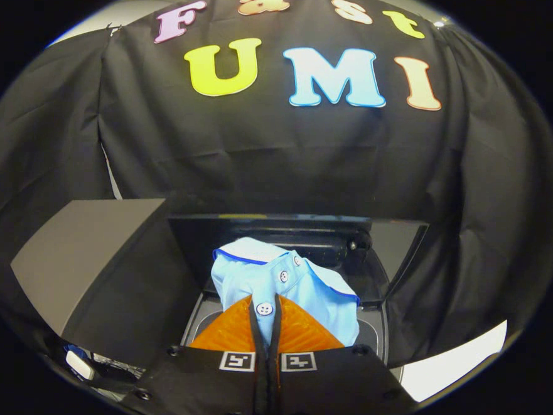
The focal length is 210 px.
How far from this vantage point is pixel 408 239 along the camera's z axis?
24.8 cm

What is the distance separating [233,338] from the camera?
0.077 metres

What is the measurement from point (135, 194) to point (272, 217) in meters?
0.902

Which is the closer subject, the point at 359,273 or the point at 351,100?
the point at 359,273

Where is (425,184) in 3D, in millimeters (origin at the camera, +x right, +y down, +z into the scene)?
(658, -126, 732)

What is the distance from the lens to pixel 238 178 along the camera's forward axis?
82.5 cm

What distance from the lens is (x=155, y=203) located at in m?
0.301

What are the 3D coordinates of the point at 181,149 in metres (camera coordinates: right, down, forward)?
(-0.397, -0.288, 0.774)

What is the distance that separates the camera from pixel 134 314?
0.200 metres

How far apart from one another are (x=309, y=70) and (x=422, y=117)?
18.99 inches

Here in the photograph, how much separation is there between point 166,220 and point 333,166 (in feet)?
2.024

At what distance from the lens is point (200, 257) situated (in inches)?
12.48

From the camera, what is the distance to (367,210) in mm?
807

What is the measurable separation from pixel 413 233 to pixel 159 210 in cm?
38.5

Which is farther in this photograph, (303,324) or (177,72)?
(177,72)

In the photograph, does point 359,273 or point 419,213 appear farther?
point 419,213

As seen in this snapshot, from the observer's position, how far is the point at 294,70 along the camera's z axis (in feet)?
1.910

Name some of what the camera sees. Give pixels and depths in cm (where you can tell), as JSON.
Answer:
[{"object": "washing machine", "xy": [381, 329], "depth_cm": 27.3}, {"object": "pale floor strip", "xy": [453, 364]}, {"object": "grey panel", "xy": [83, 257]}, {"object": "raised dark lid", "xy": [302, 229], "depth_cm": 26.0}, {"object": "light blue shirt", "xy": [282, 282]}]
